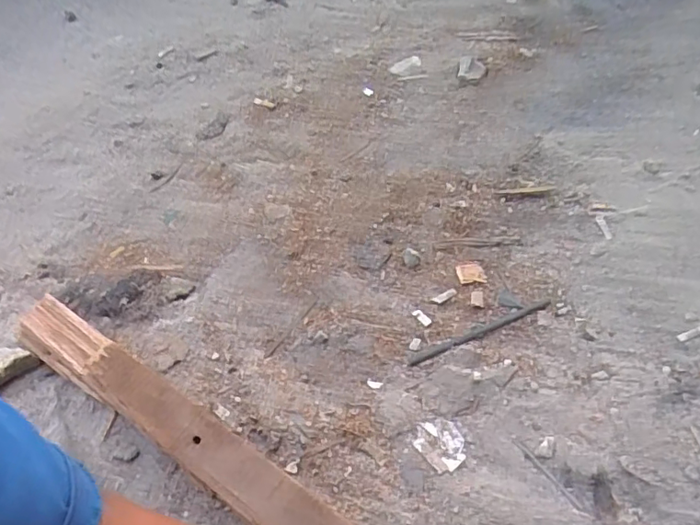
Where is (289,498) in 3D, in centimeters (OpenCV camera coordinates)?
(-5.7, 22.0, 52.0)

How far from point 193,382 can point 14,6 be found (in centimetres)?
85.7

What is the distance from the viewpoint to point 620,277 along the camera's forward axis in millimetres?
700

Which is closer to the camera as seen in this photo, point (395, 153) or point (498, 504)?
point (498, 504)

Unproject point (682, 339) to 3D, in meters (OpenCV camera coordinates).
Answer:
(0.386, 0.090, 0.648)

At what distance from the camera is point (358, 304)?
2.270ft

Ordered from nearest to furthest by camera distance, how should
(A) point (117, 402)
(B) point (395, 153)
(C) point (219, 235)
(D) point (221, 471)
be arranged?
(D) point (221, 471), (A) point (117, 402), (C) point (219, 235), (B) point (395, 153)

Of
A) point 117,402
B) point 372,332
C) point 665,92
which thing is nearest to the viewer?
point 117,402

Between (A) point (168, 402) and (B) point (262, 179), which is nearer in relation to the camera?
(A) point (168, 402)

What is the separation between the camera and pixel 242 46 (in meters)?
0.93

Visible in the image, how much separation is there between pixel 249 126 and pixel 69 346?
1.310 ft

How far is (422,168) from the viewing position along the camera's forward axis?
0.82 m

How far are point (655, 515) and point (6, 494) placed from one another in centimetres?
54.4

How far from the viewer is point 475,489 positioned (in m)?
0.55

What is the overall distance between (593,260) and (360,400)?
35.5cm

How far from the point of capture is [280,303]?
0.69m

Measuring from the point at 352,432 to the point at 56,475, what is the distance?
353 millimetres

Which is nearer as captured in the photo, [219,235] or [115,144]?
[219,235]

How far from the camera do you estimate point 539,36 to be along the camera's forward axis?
1021 mm

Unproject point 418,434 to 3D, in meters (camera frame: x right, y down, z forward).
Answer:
(0.072, 0.182, 0.590)

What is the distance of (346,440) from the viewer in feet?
1.93

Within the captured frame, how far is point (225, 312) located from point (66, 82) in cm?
53.5

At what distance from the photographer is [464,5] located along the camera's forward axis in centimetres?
106.4
